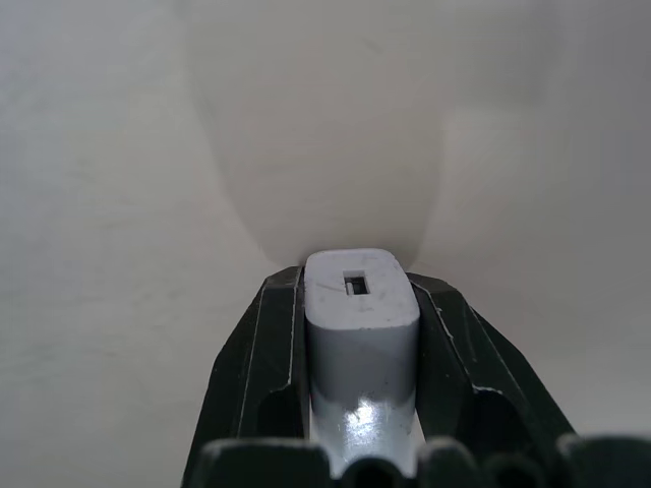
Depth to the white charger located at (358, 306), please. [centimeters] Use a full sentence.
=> Relative to the camera, the white charger located at (358, 306) sits at a depth of 7.9 centimeters.
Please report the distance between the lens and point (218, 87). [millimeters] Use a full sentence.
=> Along the camera's viewing axis, point (218, 87) is 93 millimeters out.
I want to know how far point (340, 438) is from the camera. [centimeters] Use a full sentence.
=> The camera is separated from point (340, 438) by 8.3 centimeters.
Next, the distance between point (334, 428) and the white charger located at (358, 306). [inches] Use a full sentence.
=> The white charger located at (358, 306) lies at a distance from point (334, 428) of about 1.0 inches.
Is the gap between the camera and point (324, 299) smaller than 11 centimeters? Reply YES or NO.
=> YES
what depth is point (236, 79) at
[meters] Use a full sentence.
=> From the viewpoint of this photo, point (236, 79) is 0.093 meters away.
